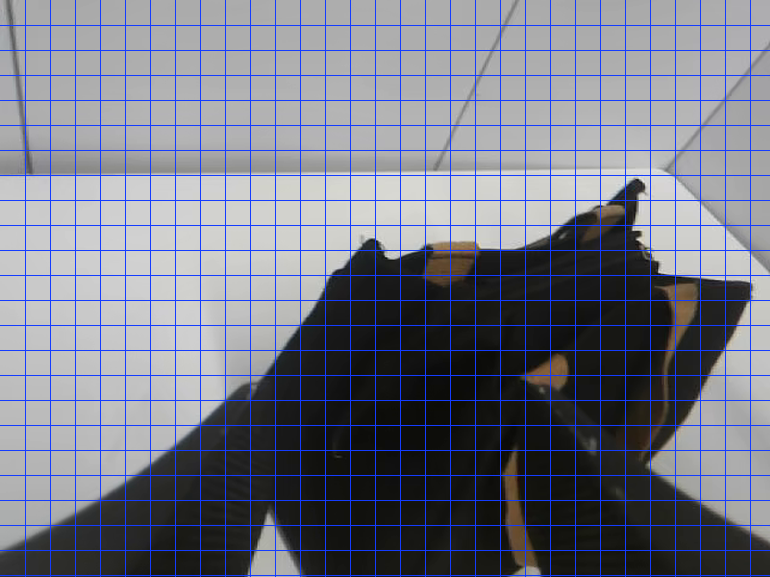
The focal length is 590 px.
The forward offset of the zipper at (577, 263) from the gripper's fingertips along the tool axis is 6 inches.
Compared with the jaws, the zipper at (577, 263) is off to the right.
